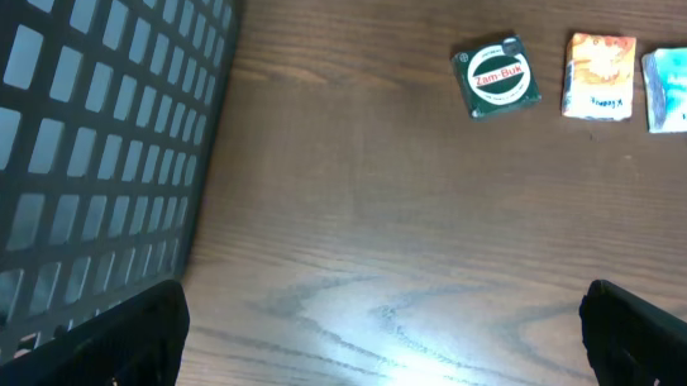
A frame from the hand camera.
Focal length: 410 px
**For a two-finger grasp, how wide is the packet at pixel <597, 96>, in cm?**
approximately 5.7 cm

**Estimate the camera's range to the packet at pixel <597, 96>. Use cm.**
approximately 36.1 cm

